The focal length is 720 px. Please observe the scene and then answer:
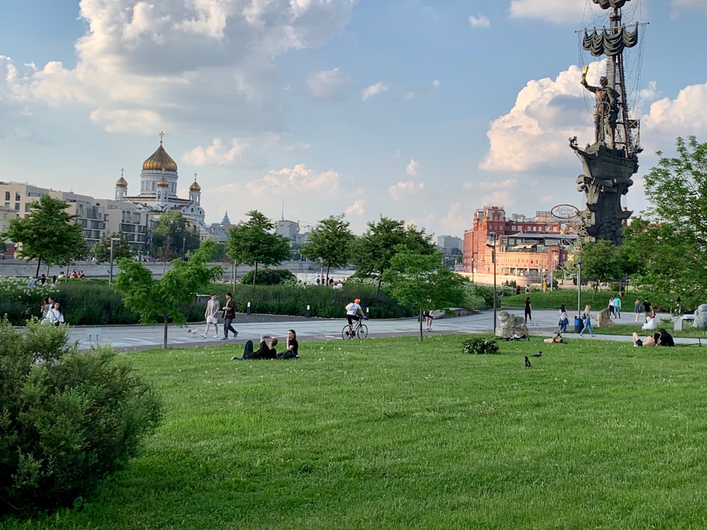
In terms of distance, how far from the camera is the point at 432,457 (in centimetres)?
830

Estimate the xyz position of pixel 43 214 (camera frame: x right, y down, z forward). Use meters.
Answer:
(-19.58, -3.16, 46.46)

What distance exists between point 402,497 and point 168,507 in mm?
2174

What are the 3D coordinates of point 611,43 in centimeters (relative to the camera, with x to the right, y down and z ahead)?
(2707, -2330, 7467)

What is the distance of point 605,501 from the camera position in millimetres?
6625

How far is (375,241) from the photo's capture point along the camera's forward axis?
157ft

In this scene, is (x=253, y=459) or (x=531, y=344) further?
(x=531, y=344)

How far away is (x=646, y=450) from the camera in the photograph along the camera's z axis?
8446mm

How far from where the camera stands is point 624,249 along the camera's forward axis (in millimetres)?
21239

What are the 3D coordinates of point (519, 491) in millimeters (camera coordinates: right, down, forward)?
(1622, 2215, 6984)

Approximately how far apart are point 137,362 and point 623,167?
57884mm

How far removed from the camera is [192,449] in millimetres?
8619

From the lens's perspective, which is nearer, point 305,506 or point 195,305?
point 305,506

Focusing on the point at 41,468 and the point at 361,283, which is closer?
the point at 41,468

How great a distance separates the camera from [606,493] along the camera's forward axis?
22.5ft

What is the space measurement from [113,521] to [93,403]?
3.44 feet

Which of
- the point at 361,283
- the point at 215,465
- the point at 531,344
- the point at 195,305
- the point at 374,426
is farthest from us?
the point at 361,283

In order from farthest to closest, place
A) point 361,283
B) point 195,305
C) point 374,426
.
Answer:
1. point 361,283
2. point 195,305
3. point 374,426

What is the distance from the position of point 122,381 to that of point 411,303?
60.2 ft

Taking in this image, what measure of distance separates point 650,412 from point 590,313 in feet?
115

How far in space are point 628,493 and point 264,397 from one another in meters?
6.67

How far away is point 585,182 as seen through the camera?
6467 cm

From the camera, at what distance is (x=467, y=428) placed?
9.70 meters
